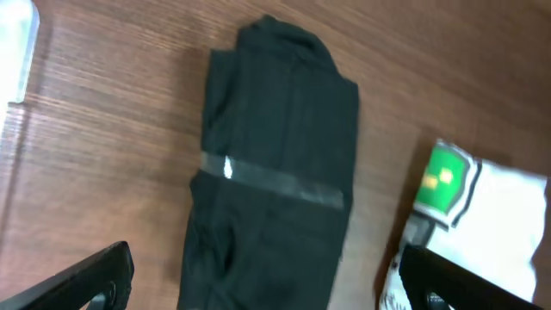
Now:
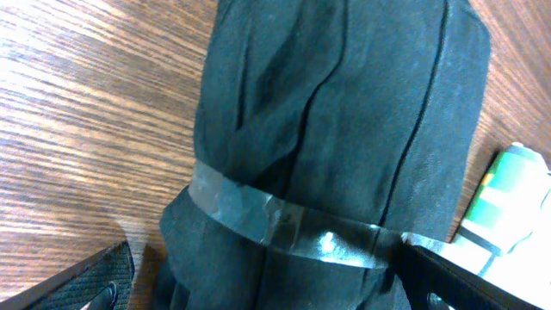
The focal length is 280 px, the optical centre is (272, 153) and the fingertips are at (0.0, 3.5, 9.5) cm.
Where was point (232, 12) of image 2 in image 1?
[208, 91]
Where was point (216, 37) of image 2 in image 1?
[205, 103]
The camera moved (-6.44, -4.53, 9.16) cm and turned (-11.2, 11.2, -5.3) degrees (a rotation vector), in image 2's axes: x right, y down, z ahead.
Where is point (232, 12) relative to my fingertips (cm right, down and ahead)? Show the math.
Same point in image 1: (208, 91)
Lens distortion: small
Corrected for the turn = (208, 91) rotated by (11.2, -11.2, 5.3) degrees = (150, 14)
Disparity in x = 150 - 232 = -82 px
Pixels from centre = 150 - 272 = -122 px
Depth = (focal length * move right - pixels from centre * move ahead) / disparity = (280 * (-6.44) - (-122) * 9.16) / (-82) = (-1803.2 - (-1117.52)) / (-82) = -685.68 / (-82) = 8.4 cm
Right of the camera = (x - centre x) * depth / focal length = (232 - 272) * 8.4 / 280 = -1.2 cm
Down from the camera = (y - centre y) * depth / focal length = (12 - 153) * 8.4 / 280 = -4.2 cm
Offset = (right, down, depth) - fingertips = (-1.2, -4.2, 8.4) - (0.0, 3.5, 9.5) = (-1.2, -7.7, -1.1) cm
Would closing now pinch that exact spot? no
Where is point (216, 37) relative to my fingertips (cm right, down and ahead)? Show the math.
Same point in image 1: (205, 103)
Lens distortion: small
Corrected for the turn = (205, 103) rotated by (11.2, -11.2, 5.3) degrees = (146, 28)
Disparity in x = 146 - 216 = -70 px
Pixels from centre = 146 - 272 = -126 px
Depth = (focal length * move right - pixels from centre * move ahead) / disparity = (280 * (-6.44) - (-126) * 9.16) / (-70) = (-1803.2 - (-1154.16)) / (-70) = -649.04 / (-70) = 9.3 cm
Right of the camera = (x - centre x) * depth / focal length = (216 - 272) * 9.3 / 280 = -1.9 cm
Down from the camera = (y - centre y) * depth / focal length = (37 - 153) * 9.3 / 280 = -3.9 cm
Offset = (right, down, depth) - fingertips = (-1.9, -3.9, 9.3) - (0.0, 3.5, 9.5) = (-1.9, -7.4, -0.2) cm
Would closing now pinch that exact spot? no
